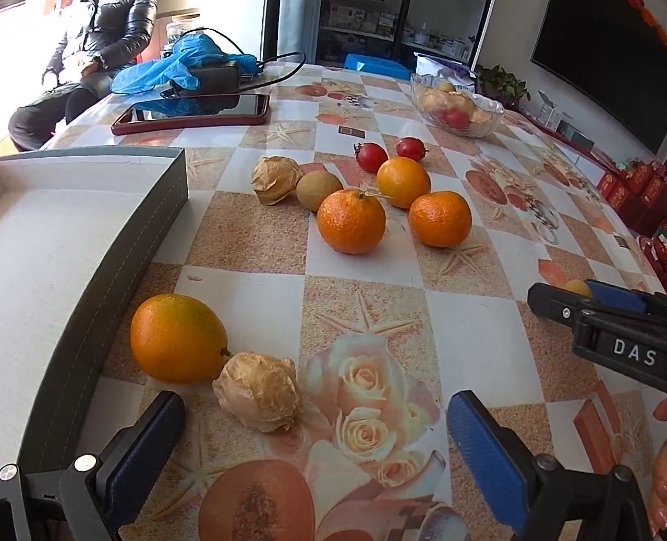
Prompt: How much distance separates the camera from the spot at (164, 241)? (Unit: inches) Answer in JSON.
Response: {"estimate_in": 6.2}

Prompt: Now determine: the spot at (448, 106) or the spot at (343, 399), which is farther from the camera? Answer in JSON.
Response: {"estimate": "spot at (448, 106)"}

Prompt: Measure the spot at (167, 170) to the spot at (510, 457), straight line. (Unit: inches) Answer in JSON.
Response: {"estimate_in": 7.5}

Prompt: Between the spot at (510, 457) and the spot at (167, 170), how much farther out is the latter? (Unit: inches) Answer in JSON.
Response: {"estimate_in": 3.4}

